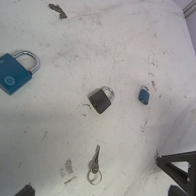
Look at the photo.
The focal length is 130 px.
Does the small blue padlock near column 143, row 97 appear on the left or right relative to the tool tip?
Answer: right
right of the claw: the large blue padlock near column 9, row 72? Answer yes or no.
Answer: no
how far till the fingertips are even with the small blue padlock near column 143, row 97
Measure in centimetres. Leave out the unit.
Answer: 22.2
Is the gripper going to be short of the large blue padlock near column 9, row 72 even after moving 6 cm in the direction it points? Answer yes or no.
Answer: yes
